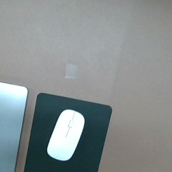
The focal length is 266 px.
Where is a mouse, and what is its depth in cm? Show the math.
Pixel: (66, 135)
Edge pixels: (56, 159), (75, 111)
Apparent size = √((75 − 56)² + (159 − 111)²) = 52 px
Physical size ≈ 11.0 cm
Depth = focal length × physical size / apparent size = 266 × 11.0 / 52 = 56.3 cm
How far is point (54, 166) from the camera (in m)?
0.595
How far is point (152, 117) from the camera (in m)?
0.569
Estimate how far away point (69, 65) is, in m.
0.549
